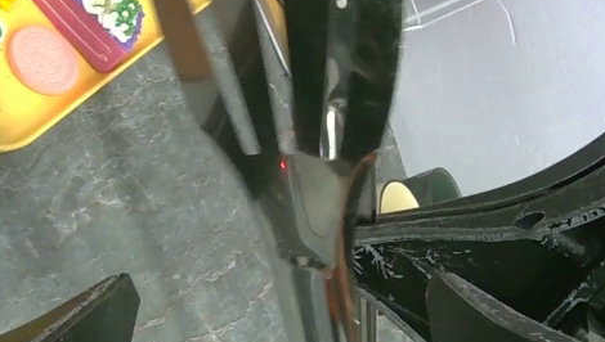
From the surface at [516, 253] to the surface at [442, 337] it is 2 inches.
From the surface at [364, 129] to the surface at [348, 307] it is 3 inches.
From the surface at [460, 10] to the surface at [578, 239] it is 24 inches.
In camera coordinates, the surface at [578, 239] has a depth of 7 inches.
